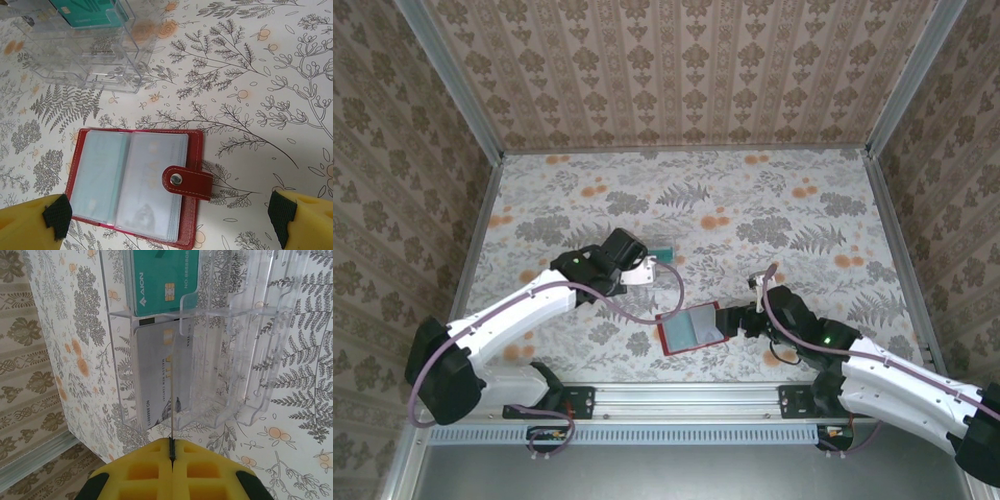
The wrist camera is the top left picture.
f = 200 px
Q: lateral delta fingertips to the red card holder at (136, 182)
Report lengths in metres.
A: Left 0.031 m
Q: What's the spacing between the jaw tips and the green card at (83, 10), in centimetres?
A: 22.9 cm
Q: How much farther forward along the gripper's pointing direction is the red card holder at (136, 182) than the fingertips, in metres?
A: 0.086 m
